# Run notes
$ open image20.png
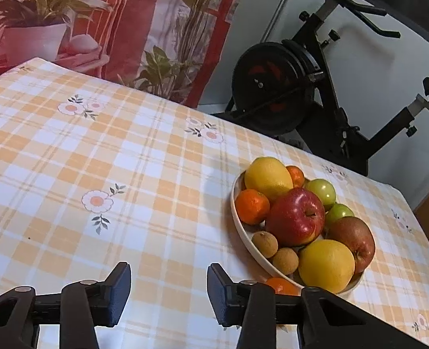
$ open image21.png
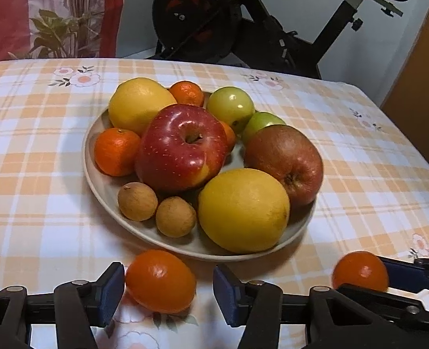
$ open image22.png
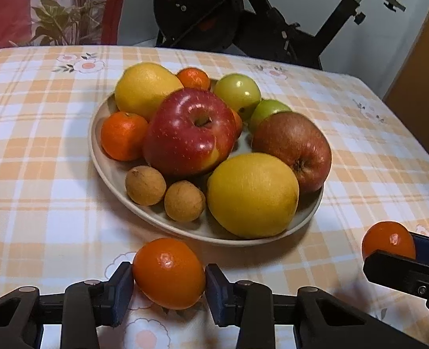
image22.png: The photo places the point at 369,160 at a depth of 33.9 cm.
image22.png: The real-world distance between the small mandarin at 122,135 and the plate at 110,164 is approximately 2.4 cm.
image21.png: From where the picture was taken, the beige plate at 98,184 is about 20.1 cm away.
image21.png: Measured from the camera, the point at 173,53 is 136.4 cm away.
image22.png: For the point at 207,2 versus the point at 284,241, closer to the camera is the point at 284,241.
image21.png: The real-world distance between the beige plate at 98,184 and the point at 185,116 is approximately 7.9 cm.
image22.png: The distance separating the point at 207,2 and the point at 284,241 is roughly 122.5 cm.
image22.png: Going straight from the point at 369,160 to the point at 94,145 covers 31.4 cm.
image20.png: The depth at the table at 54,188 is 26.4 cm.
